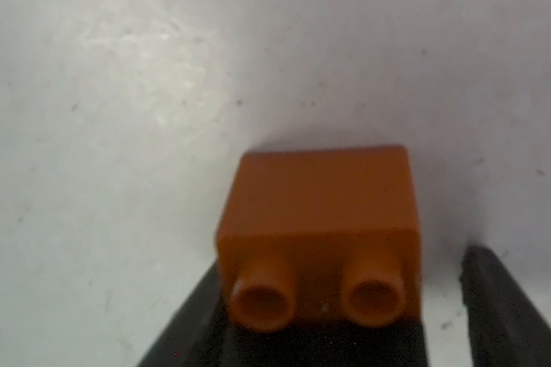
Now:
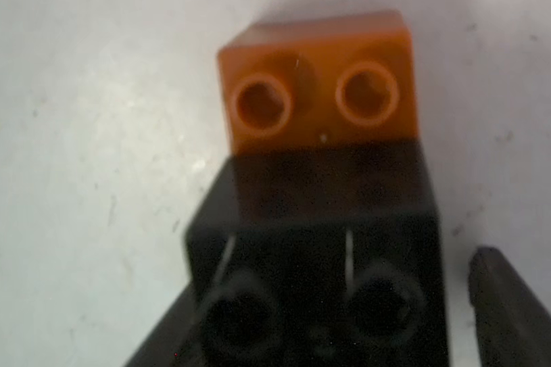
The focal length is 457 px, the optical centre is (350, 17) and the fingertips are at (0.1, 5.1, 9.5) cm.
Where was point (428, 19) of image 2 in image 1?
[435, 151]
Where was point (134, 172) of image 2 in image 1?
[128, 272]
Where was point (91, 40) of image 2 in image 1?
[74, 158]
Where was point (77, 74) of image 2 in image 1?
[62, 188]
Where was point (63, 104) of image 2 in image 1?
[50, 213]
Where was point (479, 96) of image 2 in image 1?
[479, 220]
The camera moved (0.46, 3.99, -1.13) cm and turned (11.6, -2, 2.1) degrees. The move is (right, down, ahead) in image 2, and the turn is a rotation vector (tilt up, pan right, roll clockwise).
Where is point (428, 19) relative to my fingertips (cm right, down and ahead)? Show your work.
In image 1: (435, 151)
Lens distortion: small
Corrected for the turn = (435, 151) rotated by (-11.6, 2, -2.1) degrees = (467, 257)
Disparity in y = 257 - 19 = 238 px
Pixels from centre = 257 - 17 = 240 px
Depth = (focal length * move down - pixels from centre * move ahead) / disparity = (457 * 3.99 - 240 * (-1.13)) / 238 = (1823.43 - (-271.2)) / 238 = 2094.63 / 238 = 8.8 cm
Right of the camera = (x - centre x) * depth / focal length = (428 - 350) * 8.8 / 457 = 1.5 cm
Down from the camera = (y - centre y) * depth / focal length = (19 - 17) * 8.8 / 457 = 0.0 cm
Offset = (right, down, depth) - fingertips = (1.5, 0.0, 8.8) - (0.1, 5.1, 9.5) = (1.4, -5.1, -0.7) cm
Between the fingers? no
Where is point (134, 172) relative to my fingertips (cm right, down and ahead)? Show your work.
In image 1: (128, 272)
Lens distortion: small
Corrected for the turn = (128, 272) rotated by (-11.6, 2, -2.1) degrees = (128, 414)
Disparity in y = 414 - 172 = 242 px
Pixels from centre = 414 - 17 = 397 px
Depth = (focal length * move down - pixels from centre * move ahead) / disparity = (457 * 3.99 - 397 * (-1.13)) / 242 = (1823.43 - (-448.61)) / 242 = 2272.04 / 242 = 9.4 cm
Right of the camera ≈ -4.4 cm
Down from the camera ≈ 3.0 cm
Offset = (right, down, depth) - fingertips = (-4.4, 3.0, 9.4) - (0.1, 5.1, 9.5) = (-4.5, -2.1, -0.1) cm
Between the fingers? no
